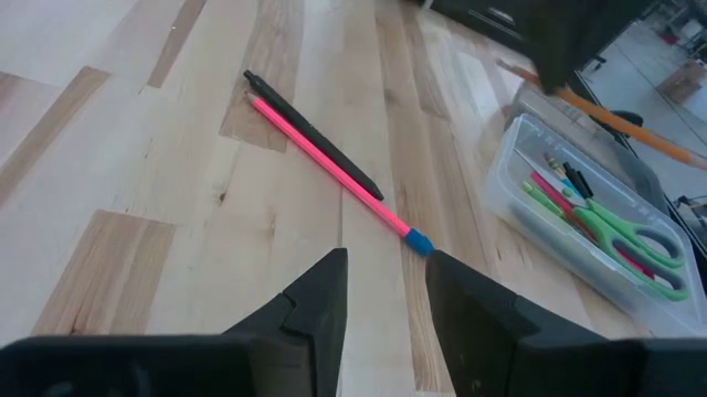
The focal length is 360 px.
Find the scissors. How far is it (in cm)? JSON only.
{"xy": [614, 233], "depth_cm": 31.1}
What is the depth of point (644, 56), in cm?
459.1
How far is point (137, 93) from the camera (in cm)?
23.0
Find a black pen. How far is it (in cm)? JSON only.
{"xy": [263, 89], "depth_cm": 27.3}
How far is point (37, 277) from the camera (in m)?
0.153
